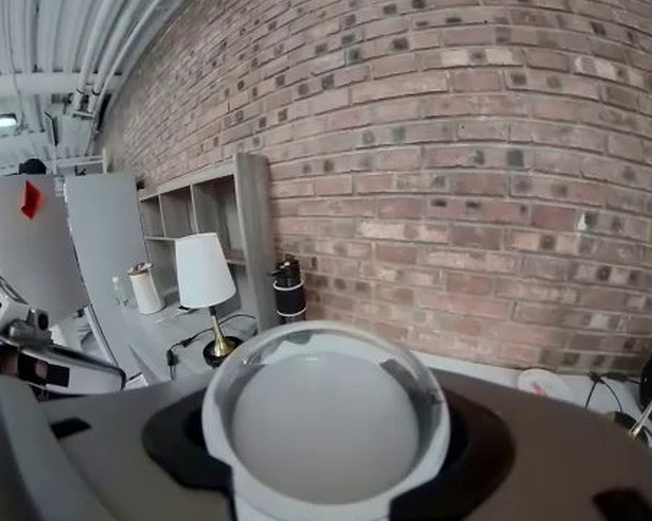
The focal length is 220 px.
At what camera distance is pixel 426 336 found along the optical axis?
56.3 centimetres

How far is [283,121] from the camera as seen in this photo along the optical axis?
0.601 m

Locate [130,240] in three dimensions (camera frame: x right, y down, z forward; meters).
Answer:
(-1.353, -0.137, 1.208)

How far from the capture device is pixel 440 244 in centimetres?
48.7

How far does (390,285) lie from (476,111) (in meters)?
0.470

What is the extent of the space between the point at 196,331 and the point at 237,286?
24.1 cm

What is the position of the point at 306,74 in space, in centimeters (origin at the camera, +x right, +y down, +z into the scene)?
(-5.6, -54.2, 51.9)

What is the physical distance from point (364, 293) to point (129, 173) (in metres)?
1.700

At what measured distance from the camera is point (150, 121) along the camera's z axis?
1045mm

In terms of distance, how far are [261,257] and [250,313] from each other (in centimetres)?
30.8

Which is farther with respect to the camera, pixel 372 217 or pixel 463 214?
pixel 372 217

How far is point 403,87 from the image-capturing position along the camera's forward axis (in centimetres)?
41.9

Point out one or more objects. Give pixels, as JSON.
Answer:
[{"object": "cup", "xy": [323, 426]}]

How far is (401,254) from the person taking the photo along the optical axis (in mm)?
542

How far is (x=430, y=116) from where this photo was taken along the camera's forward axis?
41.4 cm

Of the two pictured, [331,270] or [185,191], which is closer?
[331,270]

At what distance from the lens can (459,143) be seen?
403mm

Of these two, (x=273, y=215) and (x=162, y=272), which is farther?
(x=162, y=272)
